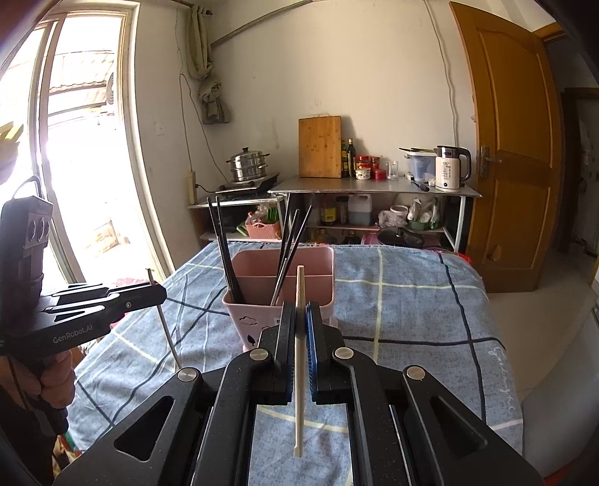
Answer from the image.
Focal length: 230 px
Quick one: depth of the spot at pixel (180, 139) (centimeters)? 130.0 centimeters
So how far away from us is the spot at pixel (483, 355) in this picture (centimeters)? 23.4 centimeters
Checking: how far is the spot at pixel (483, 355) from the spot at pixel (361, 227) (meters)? 1.322 meters
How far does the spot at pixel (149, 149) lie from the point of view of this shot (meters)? 1.101 meters
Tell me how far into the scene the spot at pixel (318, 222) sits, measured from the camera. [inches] 63.5 inches
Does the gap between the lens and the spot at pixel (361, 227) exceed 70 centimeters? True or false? true
